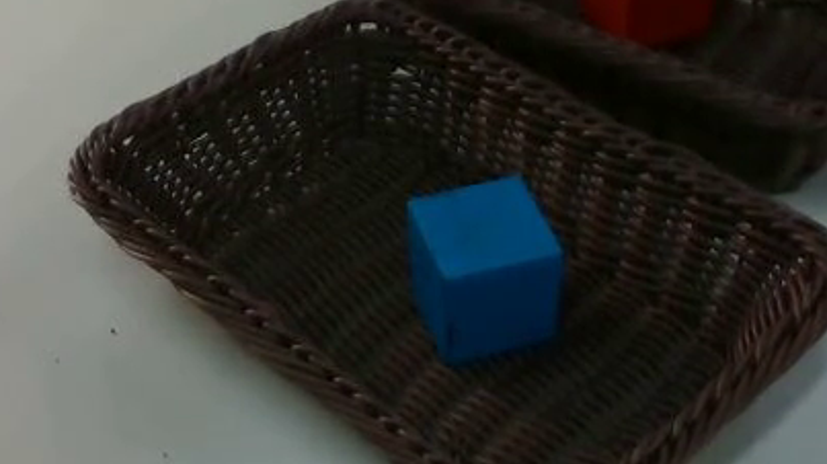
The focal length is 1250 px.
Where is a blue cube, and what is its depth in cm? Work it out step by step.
Pixel: (483, 249)
Opposite edges: (468, 188), (505, 352)
Size in pixels = sqrt((505 - 468)^2 + (352 - 188)^2) = 168 px
Physical size ≈ 6.8 cm
Distance = focal length * physical size / size in pixels = 1250 * 6.8 / 168 = 50.6 cm
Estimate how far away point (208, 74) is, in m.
0.57
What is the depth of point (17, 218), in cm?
60.4
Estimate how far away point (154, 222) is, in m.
0.50
